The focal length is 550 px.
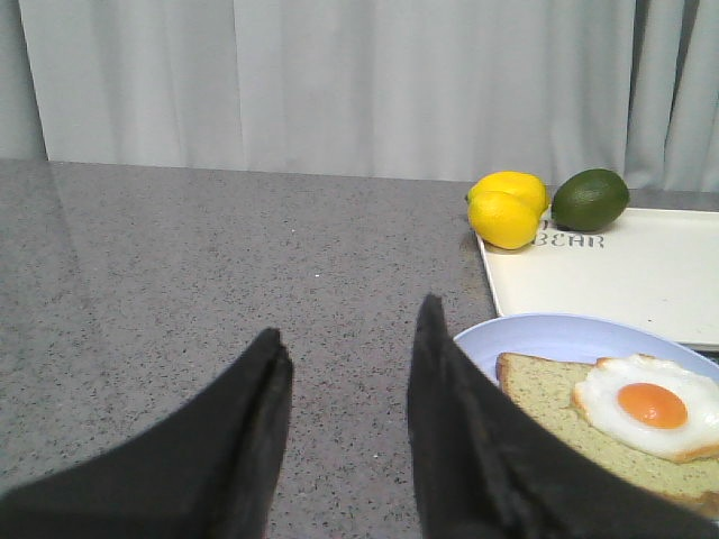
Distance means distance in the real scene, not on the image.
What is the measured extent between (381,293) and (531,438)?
435mm

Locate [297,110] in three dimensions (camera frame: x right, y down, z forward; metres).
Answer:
(-0.085, -0.180, 0.740)

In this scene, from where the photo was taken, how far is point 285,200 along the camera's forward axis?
0.70m

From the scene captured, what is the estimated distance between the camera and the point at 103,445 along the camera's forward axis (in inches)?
13.81

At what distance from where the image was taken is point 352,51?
705 millimetres

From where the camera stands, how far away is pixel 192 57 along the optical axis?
716 millimetres

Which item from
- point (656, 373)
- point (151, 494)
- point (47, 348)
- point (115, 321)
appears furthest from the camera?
point (115, 321)

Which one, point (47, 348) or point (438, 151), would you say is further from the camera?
point (438, 151)

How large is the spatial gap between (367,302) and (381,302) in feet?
0.04

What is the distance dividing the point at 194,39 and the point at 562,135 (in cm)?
49.6

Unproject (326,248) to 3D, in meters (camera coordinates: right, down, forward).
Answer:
(-0.036, 0.004, 0.588)

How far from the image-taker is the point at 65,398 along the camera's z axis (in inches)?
15.27

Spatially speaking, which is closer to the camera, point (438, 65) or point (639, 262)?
point (639, 262)

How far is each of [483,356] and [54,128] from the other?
683mm

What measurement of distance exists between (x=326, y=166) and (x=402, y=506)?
1.745 feet

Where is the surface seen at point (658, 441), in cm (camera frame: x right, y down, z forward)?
(17.4, 11.5, 32.5)

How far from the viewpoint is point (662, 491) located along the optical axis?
30.2 cm

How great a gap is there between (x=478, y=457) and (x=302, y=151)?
712 millimetres

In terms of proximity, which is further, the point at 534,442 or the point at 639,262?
the point at 639,262

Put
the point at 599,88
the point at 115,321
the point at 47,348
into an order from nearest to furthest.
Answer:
the point at 47,348
the point at 115,321
the point at 599,88

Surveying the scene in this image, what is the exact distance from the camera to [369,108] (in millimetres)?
738

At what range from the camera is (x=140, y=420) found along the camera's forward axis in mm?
370

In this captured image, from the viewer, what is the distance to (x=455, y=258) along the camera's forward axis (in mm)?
573
